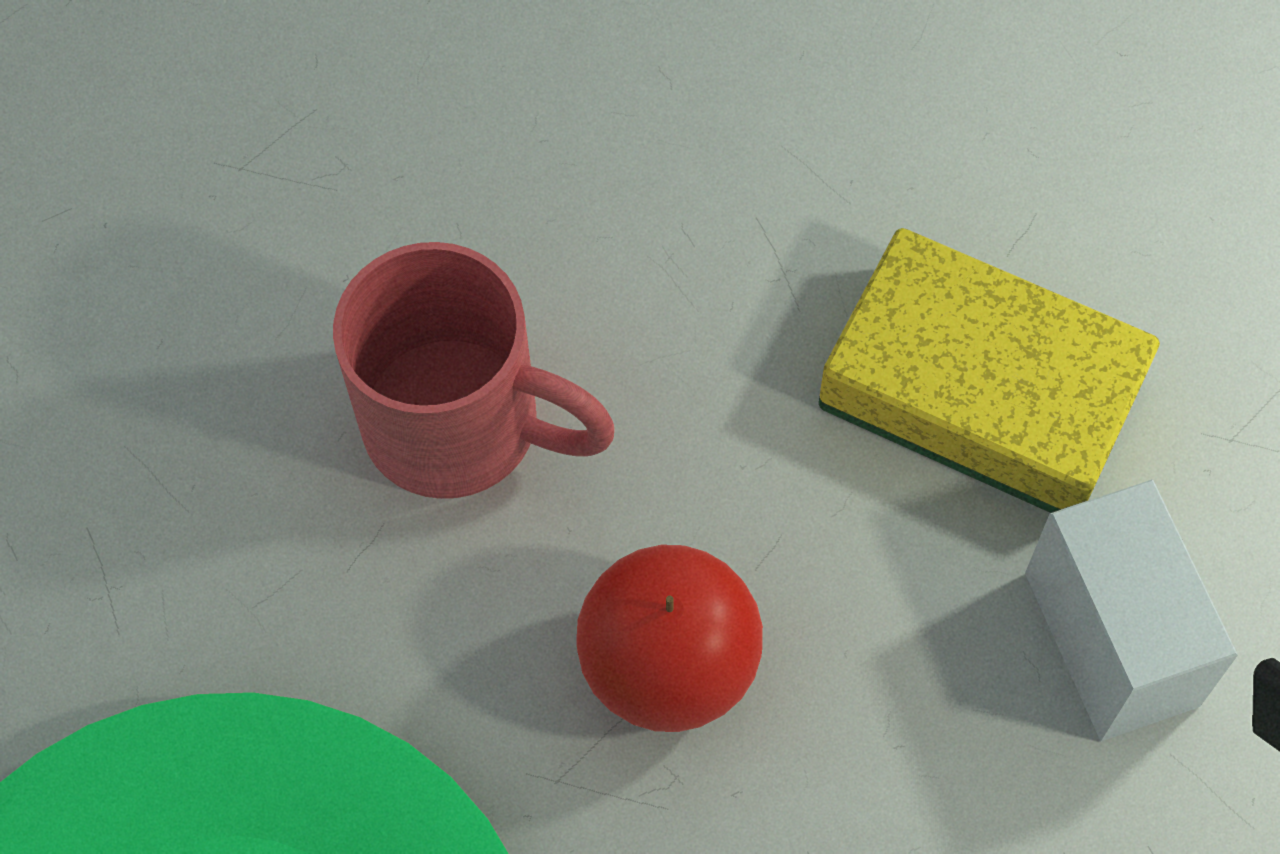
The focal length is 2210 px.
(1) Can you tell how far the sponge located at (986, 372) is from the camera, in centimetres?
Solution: 83.4 centimetres
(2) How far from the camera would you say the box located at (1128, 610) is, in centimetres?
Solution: 76.6 centimetres
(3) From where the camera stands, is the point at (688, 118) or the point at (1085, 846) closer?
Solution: the point at (1085, 846)
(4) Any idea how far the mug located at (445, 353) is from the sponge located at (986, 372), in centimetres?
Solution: 21.1 centimetres
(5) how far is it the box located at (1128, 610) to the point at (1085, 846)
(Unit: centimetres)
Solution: 9.2 centimetres
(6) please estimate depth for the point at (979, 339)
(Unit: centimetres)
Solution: 84.0 centimetres
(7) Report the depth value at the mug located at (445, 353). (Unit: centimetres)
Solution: 87.3 centimetres
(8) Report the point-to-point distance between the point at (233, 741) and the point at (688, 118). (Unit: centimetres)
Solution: 31.9 centimetres
